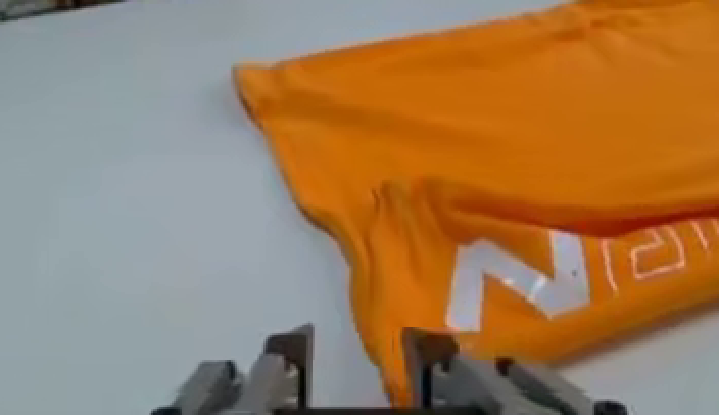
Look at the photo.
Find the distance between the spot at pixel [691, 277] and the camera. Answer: 11.2 in.
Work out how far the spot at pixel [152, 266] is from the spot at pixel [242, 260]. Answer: 1.8 in.
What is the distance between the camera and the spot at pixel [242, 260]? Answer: 13.0 in.
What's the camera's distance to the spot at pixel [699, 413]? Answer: 9.7 in.
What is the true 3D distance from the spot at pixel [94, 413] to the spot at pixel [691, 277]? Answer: 9.8 in.
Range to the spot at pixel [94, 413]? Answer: 10.3 in.
